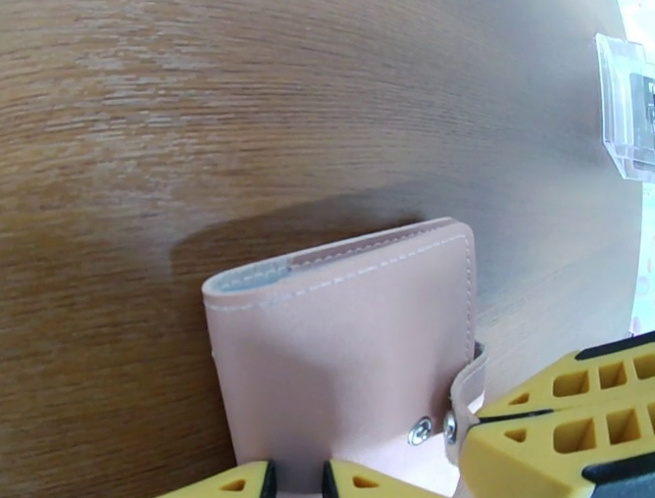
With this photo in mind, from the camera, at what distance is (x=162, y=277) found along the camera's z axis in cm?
7.7

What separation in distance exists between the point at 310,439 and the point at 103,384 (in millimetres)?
45

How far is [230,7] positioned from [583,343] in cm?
30.0

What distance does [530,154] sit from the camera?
16.3 centimetres

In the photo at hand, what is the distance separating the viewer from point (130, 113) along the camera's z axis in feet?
0.226

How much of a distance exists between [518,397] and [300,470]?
5.7 centimetres

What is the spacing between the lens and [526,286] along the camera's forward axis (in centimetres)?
17.1

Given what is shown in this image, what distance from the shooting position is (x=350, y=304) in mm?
82

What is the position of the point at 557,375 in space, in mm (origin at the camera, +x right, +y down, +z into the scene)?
(61, 32, 92)

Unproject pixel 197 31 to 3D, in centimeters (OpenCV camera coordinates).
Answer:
(-2.6, -4.6, 7.4)

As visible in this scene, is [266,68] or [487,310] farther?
[487,310]

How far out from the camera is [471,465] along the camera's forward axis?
0.281 feet

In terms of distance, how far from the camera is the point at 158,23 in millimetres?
69

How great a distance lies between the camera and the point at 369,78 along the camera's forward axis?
0.338ft

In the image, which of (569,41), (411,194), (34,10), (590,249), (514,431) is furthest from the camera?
(590,249)

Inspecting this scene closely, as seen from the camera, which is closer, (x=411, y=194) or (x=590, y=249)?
(x=411, y=194)

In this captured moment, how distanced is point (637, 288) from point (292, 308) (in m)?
0.535

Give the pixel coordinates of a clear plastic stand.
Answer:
(629, 104)
